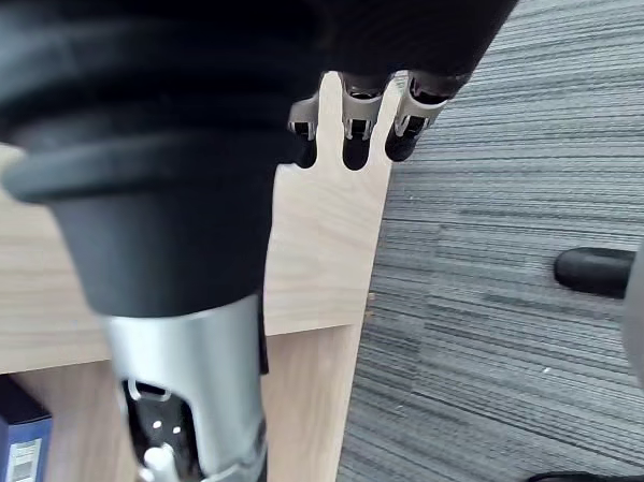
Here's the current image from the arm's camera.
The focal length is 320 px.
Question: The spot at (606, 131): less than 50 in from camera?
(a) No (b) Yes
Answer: b

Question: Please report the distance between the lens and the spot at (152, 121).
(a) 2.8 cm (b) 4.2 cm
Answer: b

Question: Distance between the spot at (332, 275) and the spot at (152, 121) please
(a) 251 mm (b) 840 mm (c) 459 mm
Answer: c

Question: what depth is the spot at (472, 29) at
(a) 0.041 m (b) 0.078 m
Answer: b

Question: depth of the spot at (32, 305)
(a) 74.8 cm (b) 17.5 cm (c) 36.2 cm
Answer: b

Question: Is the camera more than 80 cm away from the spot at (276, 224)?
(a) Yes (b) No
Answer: b

